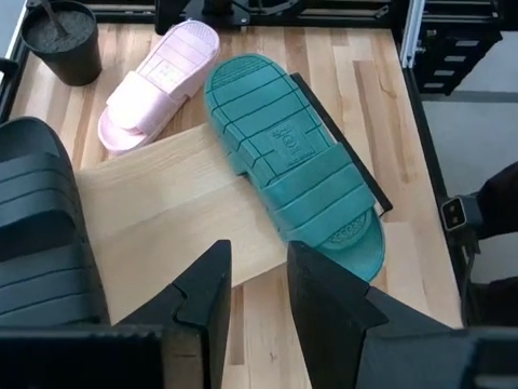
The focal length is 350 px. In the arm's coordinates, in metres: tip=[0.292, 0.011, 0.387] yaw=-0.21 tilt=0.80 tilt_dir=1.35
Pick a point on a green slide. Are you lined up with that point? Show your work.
Green slide: at (297, 165)
Going straight down, the gripper lands at: (237, 341)
Gap right in the image ≈ 0.056 m
Gap up in the image ≈ 0.151 m
Image right, in the arm's axes = (cos(yaw), sin(yaw)) = (cos(-0.21), sin(-0.21)) = (0.978, -0.208)
Image up, in the arm's axes = (-sin(yaw), cos(yaw)) = (0.208, 0.978)
Move = gap right × image right + gap up × image up = 0.056 × (0.978, -0.208) + 0.151 × (0.208, 0.978) = (0.086, 0.136) m
New position = tip + move = (0.292, 0.011) + (0.086, 0.136) = (0.378, 0.147) m
Length of the move = √(0.086² + 0.136²) = 0.161 m
Lined up (within 0.02 m)? 0.161 ≥ 0.02, so no
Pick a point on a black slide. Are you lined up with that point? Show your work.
Black slide: at (18, 209)
Going straight down, the gripper lands at: (237, 341)
Gap right in the image ≈ -0.191 m
Gap up in the image ≈ 0.089 m
Image right, in the arm's axes = (cos(yaw), sin(yaw)) = (cos(-0.21), sin(-0.21)) = (0.978, -0.208)
Image up, in the arm's axes = (-sin(yaw), cos(yaw)) = (0.208, 0.978)
Move = gap right × image right + gap up × image up = -0.191 × (0.978, -0.208) + 0.089 × (0.208, 0.978) = (-0.168, 0.127) m
New position = tip + move = (0.292, 0.011) + (-0.168, 0.127) = (0.124, 0.138) m
Length of the move = √((-0.168)² + 0.127²) = 0.211 m
Lined up (within 0.02 m)? 0.211 ≥ 0.02, so no
